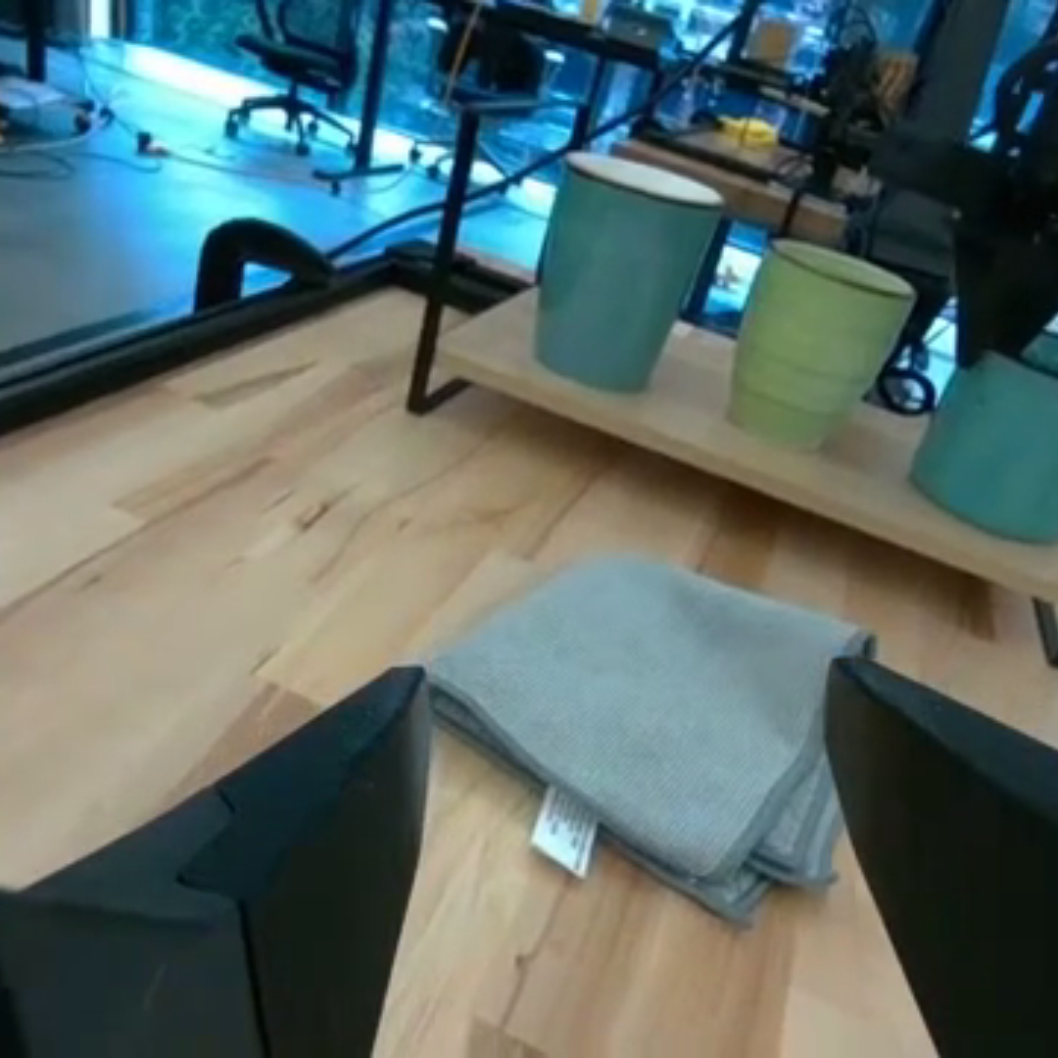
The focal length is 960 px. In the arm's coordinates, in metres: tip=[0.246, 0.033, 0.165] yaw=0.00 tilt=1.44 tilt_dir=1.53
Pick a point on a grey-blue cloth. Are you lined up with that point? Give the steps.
Grey-blue cloth: pixel (633, 686)
Where the gripper would land, going straight down: below the image
Gap right in the image ≈ 0.073 m
Gap up in the image ≈ 0.223 m
Image right, in the arm's axes = (cos(yaw), sin(yaw)) = (cos(0.00), sin(0.00)) = (1.000, 0.000)
Image up, in the arm's axes = (-sin(yaw), cos(yaw)) = (0.000, 1.000)
Move = gap right * image right + gap up * image up = 0.073 * (1.000, 0.000) + 0.223 * (0.000, 1.000) = (0.073, 0.223) m
New position = tip + move = (0.246, 0.033) + (0.073, 0.223) = (0.319, 0.256) m
Length of the move = sqrt(0.073^2 + 0.223^2) = 0.235 m
Lined up (within 0.02 m)? 0.235 >= 0.02, so no
